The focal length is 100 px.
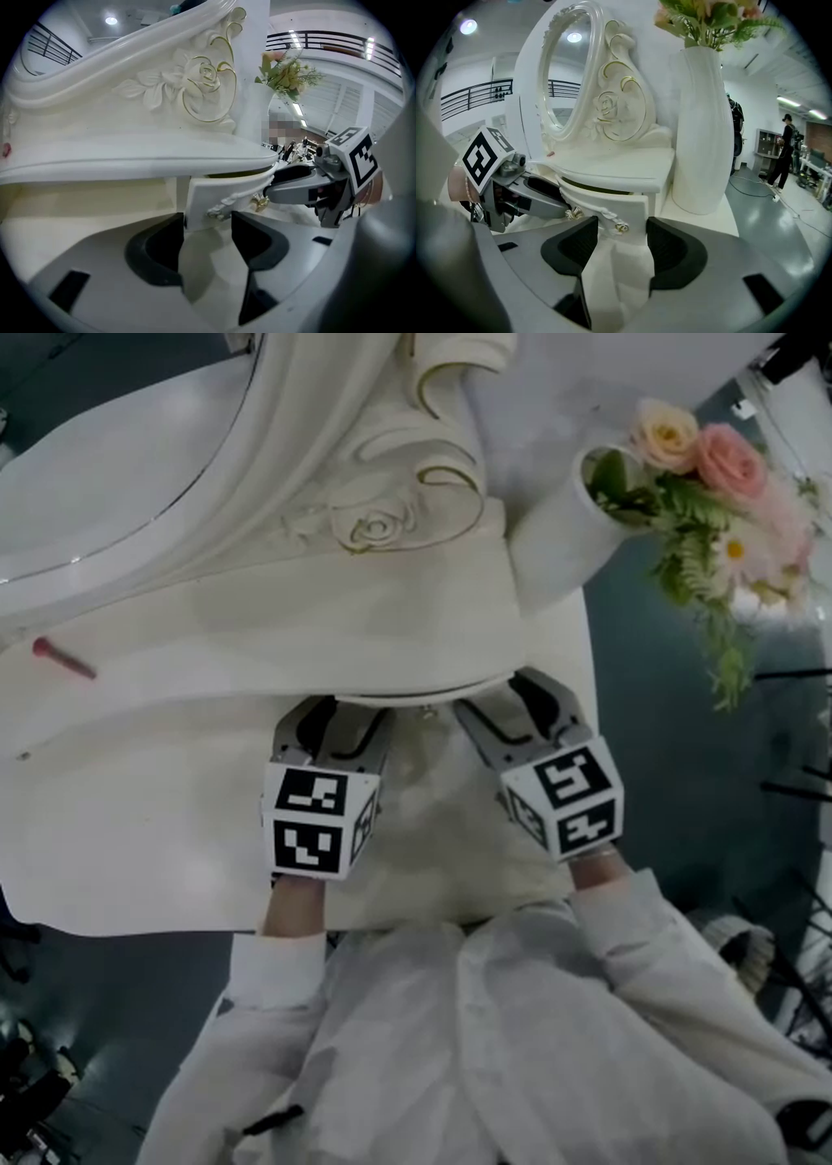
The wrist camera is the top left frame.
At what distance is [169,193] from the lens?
14.3 centimetres

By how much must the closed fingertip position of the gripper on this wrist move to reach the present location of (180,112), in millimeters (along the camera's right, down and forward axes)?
(-56, -144, 42)

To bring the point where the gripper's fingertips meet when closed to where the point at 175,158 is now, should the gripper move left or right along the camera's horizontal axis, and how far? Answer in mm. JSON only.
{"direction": "left", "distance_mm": 29}

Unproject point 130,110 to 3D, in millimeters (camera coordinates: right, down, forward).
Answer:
(-114, -82, 111)

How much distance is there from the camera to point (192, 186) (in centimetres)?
7.0

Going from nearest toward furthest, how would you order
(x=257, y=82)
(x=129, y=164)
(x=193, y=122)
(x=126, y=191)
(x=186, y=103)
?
(x=129, y=164)
(x=126, y=191)
(x=186, y=103)
(x=193, y=122)
(x=257, y=82)

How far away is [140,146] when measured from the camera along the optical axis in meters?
0.065

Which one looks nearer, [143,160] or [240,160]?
[143,160]

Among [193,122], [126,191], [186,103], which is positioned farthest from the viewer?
[193,122]

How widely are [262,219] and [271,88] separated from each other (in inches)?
11.14

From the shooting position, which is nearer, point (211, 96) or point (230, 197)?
point (230, 197)

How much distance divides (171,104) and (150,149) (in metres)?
0.119

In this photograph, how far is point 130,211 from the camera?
0.100 metres

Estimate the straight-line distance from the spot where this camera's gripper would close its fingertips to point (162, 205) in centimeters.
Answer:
7.3

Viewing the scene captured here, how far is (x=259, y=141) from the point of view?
0.253m

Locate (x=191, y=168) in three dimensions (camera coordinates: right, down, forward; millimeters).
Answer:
(-11, 1, 63)

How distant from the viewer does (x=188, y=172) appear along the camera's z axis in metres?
0.063

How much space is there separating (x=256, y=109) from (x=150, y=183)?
28.5 cm

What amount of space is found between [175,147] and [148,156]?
2.6 cm

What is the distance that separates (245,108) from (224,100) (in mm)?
79

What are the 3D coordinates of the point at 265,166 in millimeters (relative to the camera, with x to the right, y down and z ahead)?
(65, 1, 102)

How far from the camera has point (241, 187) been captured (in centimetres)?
8.8

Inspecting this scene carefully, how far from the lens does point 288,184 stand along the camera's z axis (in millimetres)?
113

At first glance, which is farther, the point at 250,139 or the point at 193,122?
the point at 250,139

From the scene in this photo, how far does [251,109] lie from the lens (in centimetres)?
21.7

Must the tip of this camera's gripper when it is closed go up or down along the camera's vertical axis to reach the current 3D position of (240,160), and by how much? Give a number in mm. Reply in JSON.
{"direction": "up", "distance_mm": 58}

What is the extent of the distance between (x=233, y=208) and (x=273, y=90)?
11.43 inches
